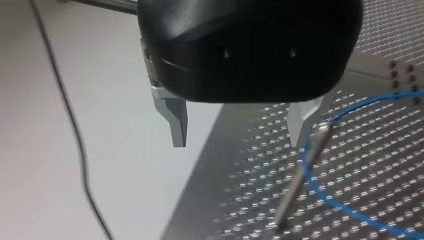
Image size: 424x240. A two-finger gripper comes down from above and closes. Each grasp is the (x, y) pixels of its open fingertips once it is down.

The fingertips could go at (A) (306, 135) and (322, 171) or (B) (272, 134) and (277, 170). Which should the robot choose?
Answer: A

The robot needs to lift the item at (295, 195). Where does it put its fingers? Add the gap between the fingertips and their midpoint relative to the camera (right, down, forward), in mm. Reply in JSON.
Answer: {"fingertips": [[309, 138], [314, 167]], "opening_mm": 29, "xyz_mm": [75, 18, 235]}

